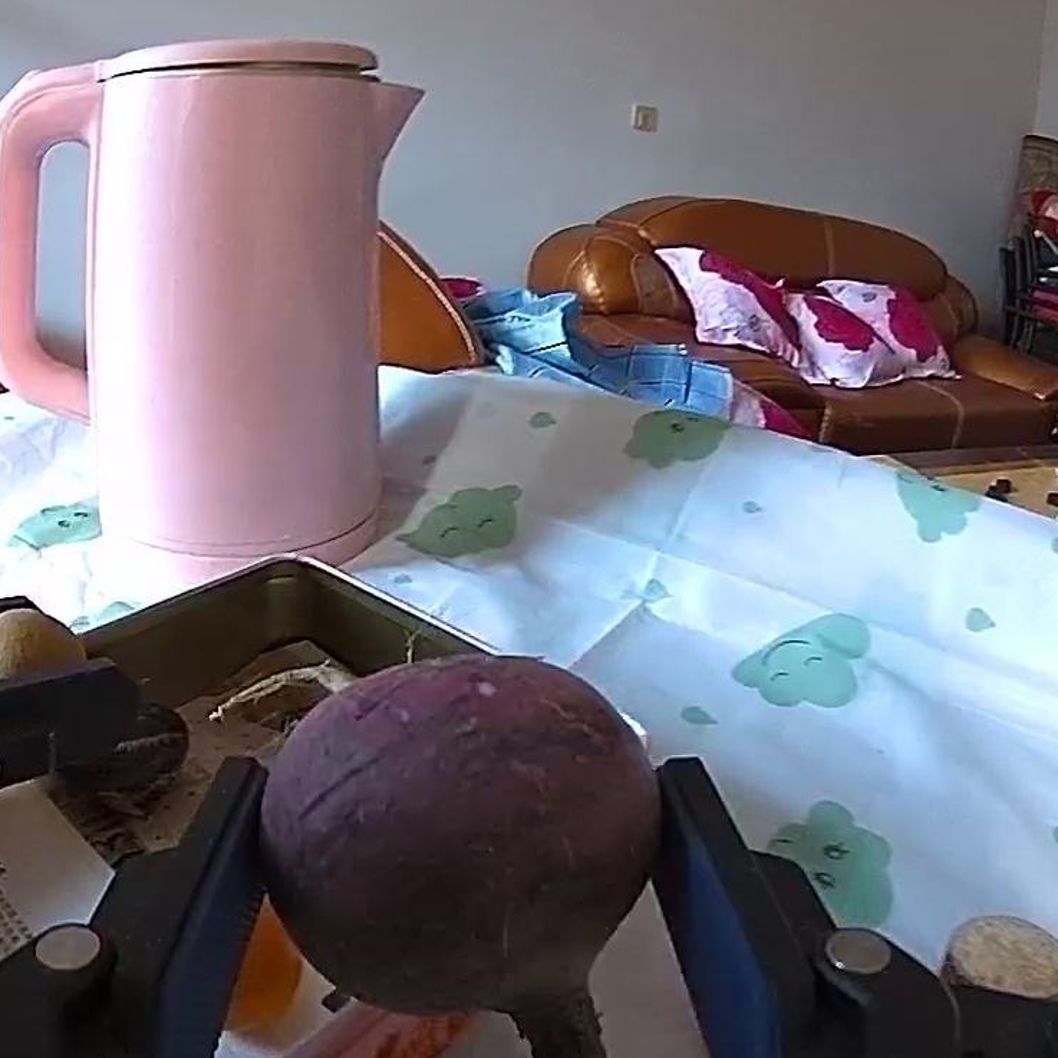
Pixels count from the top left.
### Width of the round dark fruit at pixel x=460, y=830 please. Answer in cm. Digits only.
4.5

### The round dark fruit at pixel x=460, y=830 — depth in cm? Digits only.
9.0

